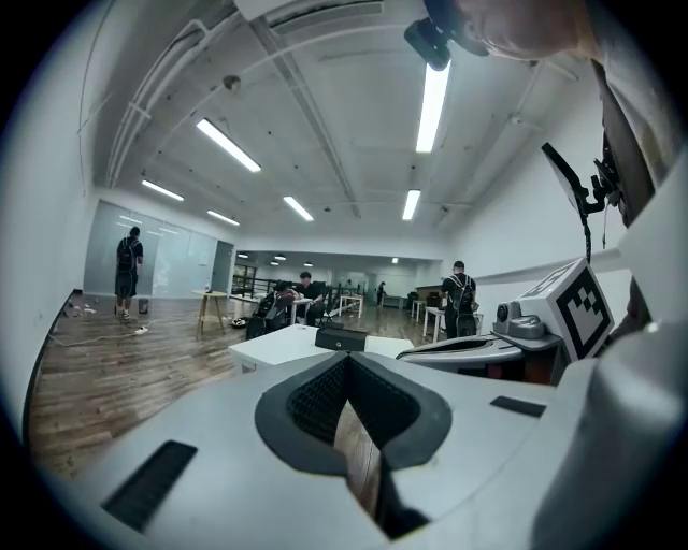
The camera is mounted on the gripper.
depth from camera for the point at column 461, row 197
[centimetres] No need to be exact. Depth: 278 cm.
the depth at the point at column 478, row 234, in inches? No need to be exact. Around 107 in.
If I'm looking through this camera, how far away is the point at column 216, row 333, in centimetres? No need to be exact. Roughly 226 cm.
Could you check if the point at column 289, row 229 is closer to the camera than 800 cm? Yes
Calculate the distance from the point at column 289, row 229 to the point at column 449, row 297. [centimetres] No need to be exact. 523 cm
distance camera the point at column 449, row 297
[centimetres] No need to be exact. Depth: 231 cm.
